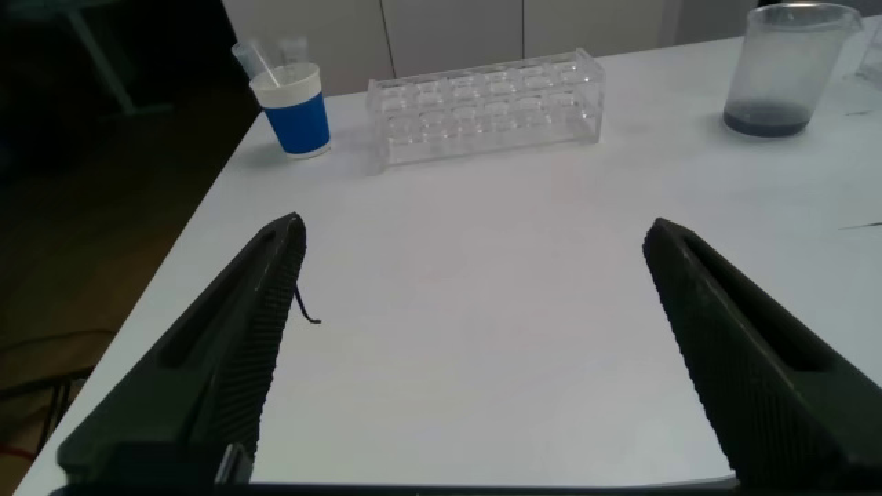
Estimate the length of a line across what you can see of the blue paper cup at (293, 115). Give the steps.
Real size ≈ 10.1 cm
Endpoints: (282, 68), (304, 157)
Size in pixels = √((304 − 282)² + (157 − 68)²) = 92 px
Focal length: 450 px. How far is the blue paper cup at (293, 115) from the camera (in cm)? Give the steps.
Depth = focal length × real size / size in pixels = 450 × 10.1 / 92 = 49.4 cm
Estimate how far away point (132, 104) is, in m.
3.198
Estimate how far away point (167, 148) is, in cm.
257.8
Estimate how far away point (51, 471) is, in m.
0.264
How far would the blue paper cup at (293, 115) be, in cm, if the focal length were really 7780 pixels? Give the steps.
Depth = focal length × real size / size in pixels = 7780 × 10.1 / 92 = 854.1 cm
